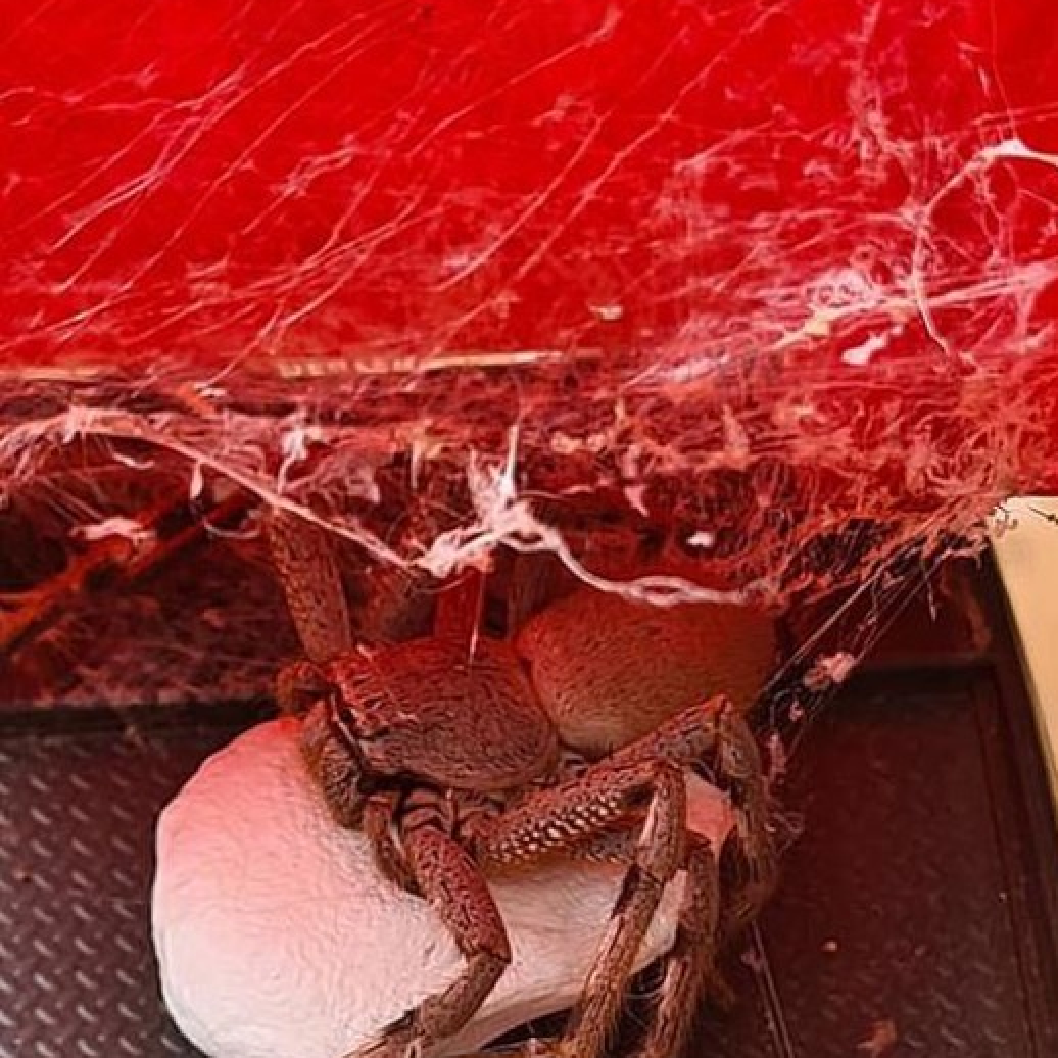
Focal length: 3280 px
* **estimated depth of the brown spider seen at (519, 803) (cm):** 26.3
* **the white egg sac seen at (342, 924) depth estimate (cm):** 25.8
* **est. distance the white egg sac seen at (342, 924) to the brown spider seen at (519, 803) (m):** 0.017
